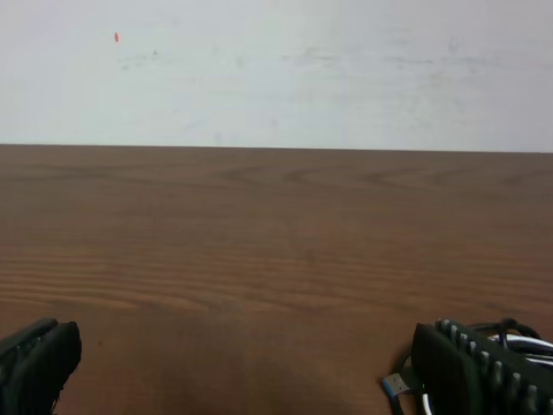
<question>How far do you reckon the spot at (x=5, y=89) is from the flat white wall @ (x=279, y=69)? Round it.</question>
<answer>Straight-line distance, the spot at (x=5, y=89) to the flat white wall @ (x=279, y=69): 42 cm.</answer>
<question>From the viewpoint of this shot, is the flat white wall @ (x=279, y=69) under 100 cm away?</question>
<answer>Yes.</answer>
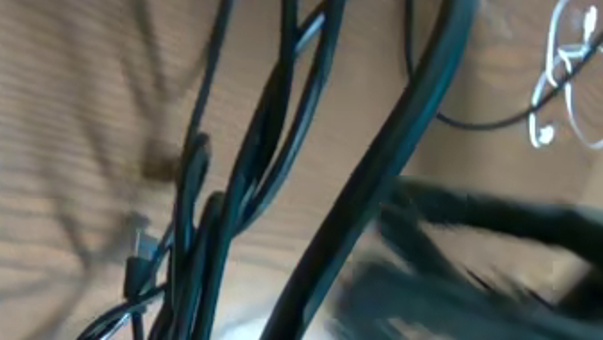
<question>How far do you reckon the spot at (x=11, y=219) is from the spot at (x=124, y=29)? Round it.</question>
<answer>Straight-line distance, the spot at (x=11, y=219) to the spot at (x=124, y=29): 8 cm.</answer>
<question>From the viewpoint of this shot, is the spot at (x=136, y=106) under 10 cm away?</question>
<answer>No.</answer>
